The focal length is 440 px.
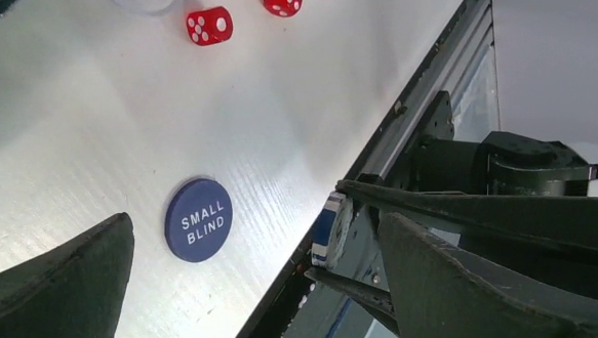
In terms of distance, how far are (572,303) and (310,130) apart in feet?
0.861

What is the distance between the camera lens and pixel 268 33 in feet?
0.916

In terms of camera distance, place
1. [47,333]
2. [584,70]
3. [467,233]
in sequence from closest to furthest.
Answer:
[47,333]
[467,233]
[584,70]

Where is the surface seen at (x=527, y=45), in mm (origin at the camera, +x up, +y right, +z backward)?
(180, 331, -668)

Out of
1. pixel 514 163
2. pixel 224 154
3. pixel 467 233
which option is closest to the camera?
pixel 467 233

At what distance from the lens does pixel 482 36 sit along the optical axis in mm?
638

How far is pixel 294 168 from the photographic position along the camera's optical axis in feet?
1.053

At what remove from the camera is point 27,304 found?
0.251 ft

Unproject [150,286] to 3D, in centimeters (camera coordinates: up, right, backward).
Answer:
(-6.3, -8.0, -22.9)

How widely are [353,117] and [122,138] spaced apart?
22.0cm

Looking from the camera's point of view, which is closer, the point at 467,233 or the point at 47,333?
the point at 47,333

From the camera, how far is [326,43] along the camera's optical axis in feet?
1.093

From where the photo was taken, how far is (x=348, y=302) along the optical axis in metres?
0.403

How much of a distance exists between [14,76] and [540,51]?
69.4 centimetres

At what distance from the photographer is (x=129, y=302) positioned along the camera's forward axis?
0.220m

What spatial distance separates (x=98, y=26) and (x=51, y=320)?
14.5 centimetres

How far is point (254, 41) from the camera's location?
0.271 metres

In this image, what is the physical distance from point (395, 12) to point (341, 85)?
0.113 meters

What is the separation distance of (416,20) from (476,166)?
160 millimetres

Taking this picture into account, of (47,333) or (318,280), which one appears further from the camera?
(318,280)

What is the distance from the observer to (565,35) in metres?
0.633

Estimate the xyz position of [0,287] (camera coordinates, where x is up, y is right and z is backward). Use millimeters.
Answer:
(-23, -57, -79)

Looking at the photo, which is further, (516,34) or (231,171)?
(516,34)
